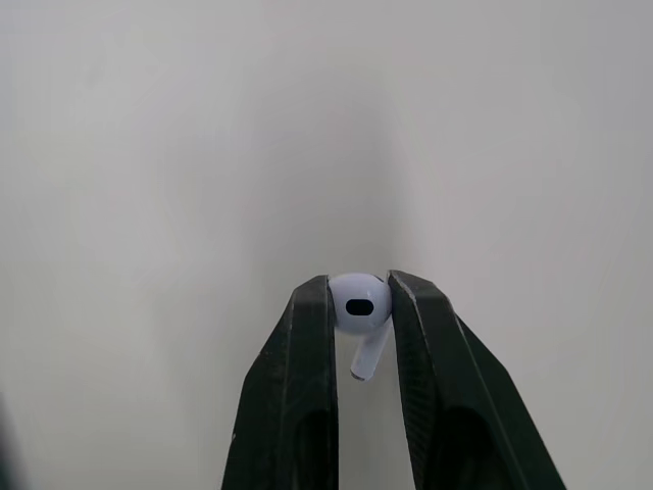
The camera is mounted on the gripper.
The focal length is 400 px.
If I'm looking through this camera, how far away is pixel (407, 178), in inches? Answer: Along the camera's viewing axis, pixel (407, 178) is 6 in out.
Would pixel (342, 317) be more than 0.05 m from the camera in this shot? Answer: Yes.
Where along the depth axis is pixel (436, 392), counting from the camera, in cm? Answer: In camera coordinates, pixel (436, 392) has a depth of 6 cm.
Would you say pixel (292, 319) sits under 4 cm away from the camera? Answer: No.
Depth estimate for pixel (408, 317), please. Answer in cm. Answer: The range from the camera to pixel (408, 317) is 8 cm.
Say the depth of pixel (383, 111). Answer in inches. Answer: From where the picture was taken, pixel (383, 111) is about 6 in away.
